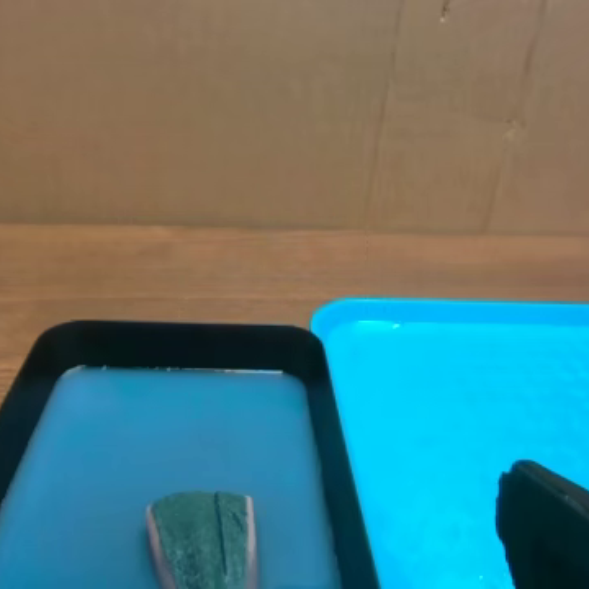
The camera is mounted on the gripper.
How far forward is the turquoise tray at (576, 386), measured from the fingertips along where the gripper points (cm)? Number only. 24.4
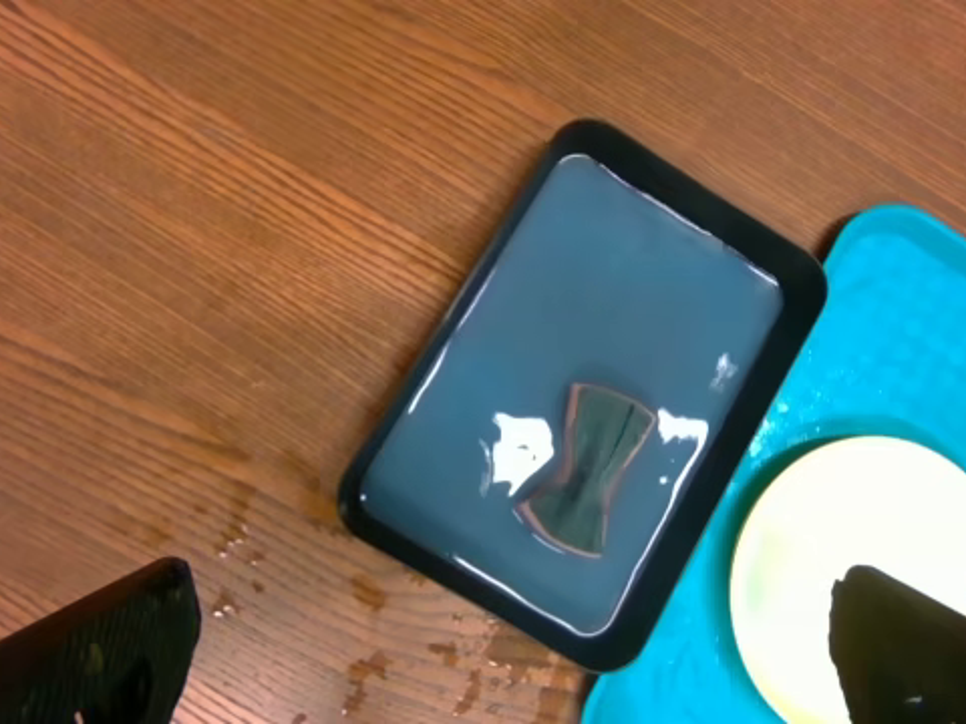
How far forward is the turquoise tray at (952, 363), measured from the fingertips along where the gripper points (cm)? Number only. 31.7
